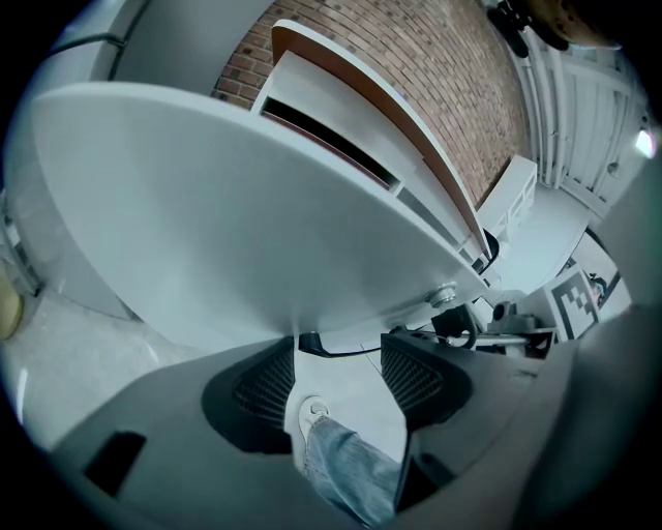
Operator: I want to know how far point x=414, y=172 is from the camera. Use m.
Robot: 0.305 meters
Operator: How much farther away does point x=454, y=148 sit than point x=307, y=394? Use m.
Robot: 0.349 meters
Operator: Find the depth of point x=426, y=172. Use m.
Robot: 0.313 meters
Operator: Give me the range from the camera to point x=339, y=408. Use m.
Robot: 0.441 meters
Operator: how far behind point x=450, y=218, depth-wise, is point x=470, y=195? Use m.
Robot: 0.645 meters
Operator: Between point x=450, y=218 and point x=426, y=172, what's the distance? Use m.
Robot: 0.234 meters
